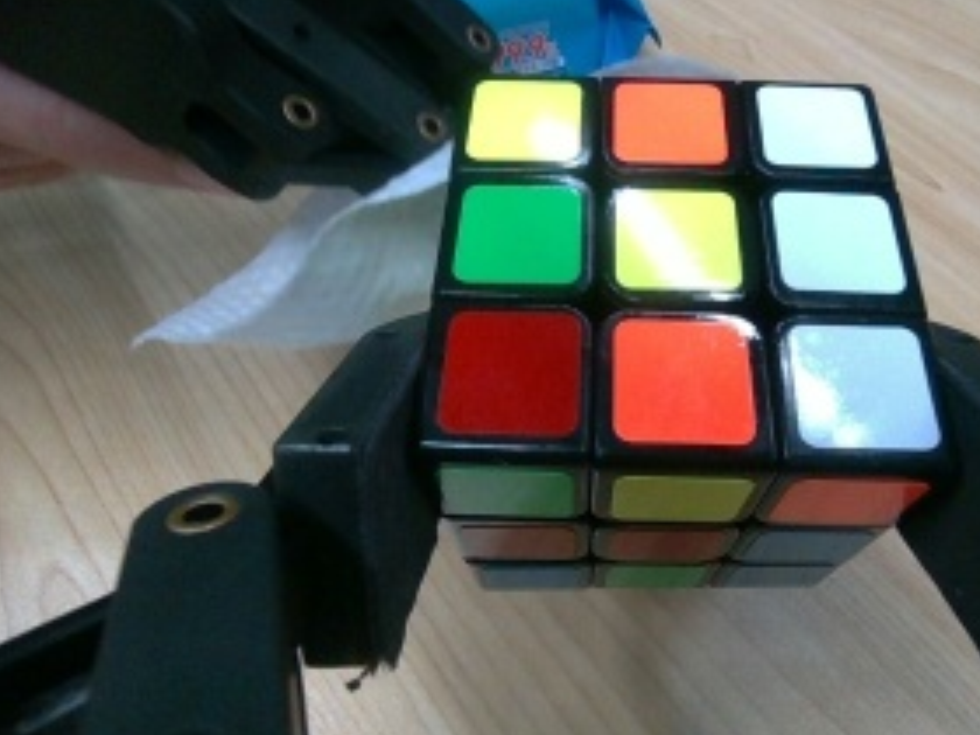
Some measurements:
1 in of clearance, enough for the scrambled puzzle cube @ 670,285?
No.
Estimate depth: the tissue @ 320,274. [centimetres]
Around 12.5 cm.
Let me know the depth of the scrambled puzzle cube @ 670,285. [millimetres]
Around 77 mm.
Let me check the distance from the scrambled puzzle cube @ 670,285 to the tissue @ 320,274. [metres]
Around 0.071 m.
